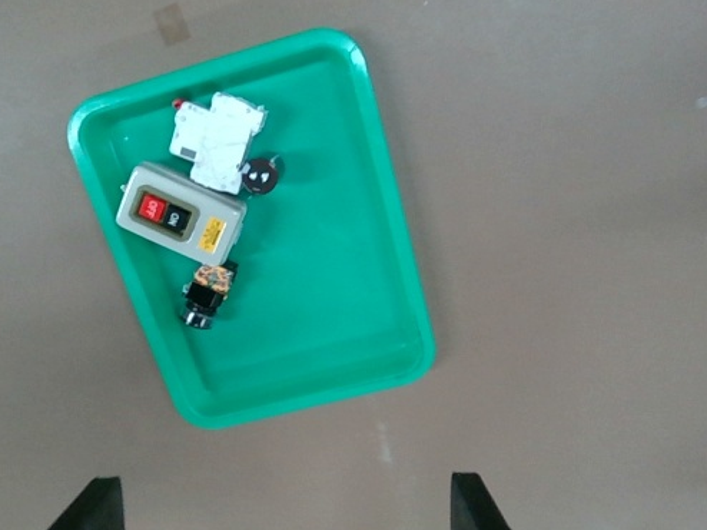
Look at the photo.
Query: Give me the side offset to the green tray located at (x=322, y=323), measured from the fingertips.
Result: right: 0.3 inches
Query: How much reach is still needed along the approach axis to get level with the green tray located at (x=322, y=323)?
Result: around 15.3 inches
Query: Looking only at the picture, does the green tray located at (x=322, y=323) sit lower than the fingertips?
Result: no
